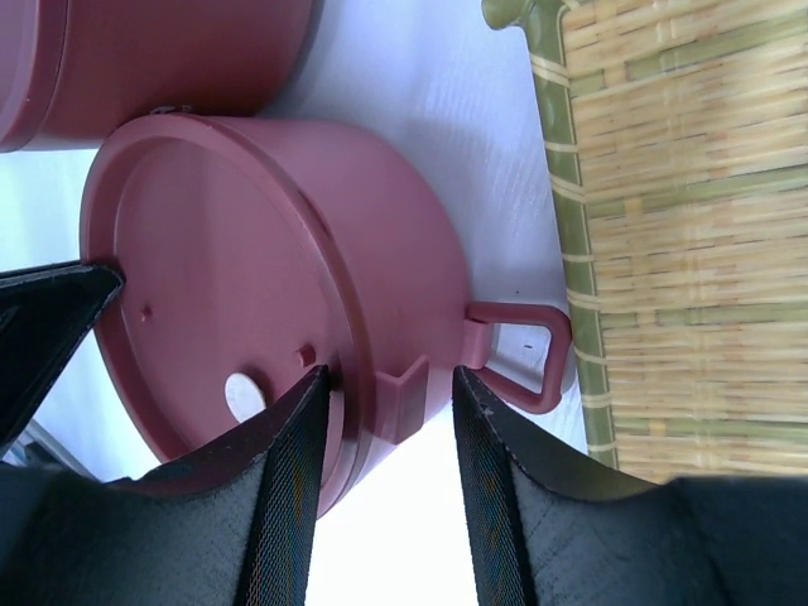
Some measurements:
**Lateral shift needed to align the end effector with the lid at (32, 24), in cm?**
Left by 8.6 cm.

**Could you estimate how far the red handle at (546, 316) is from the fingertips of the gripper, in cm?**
5.5 cm.

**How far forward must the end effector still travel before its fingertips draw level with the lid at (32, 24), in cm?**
4.8 cm.

